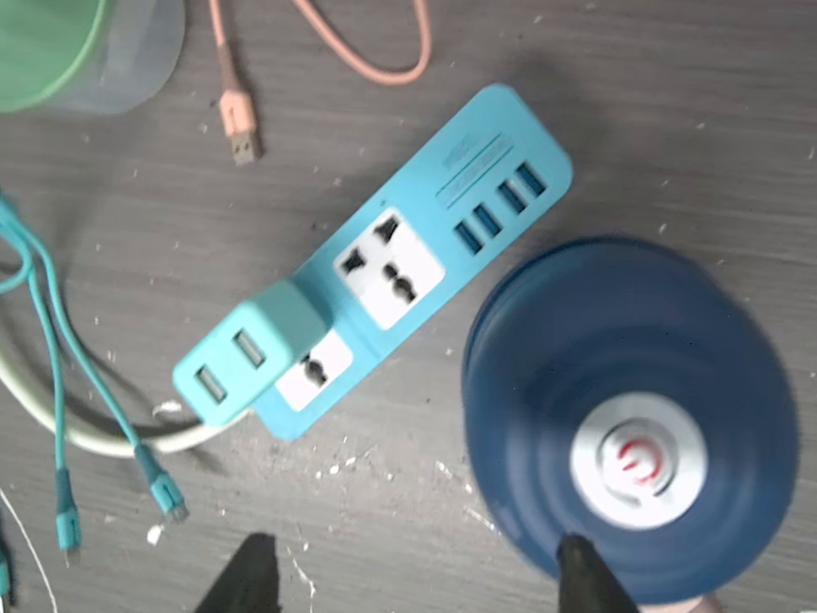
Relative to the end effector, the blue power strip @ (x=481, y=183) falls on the right.
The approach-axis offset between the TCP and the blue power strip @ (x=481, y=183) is 14 centimetres.
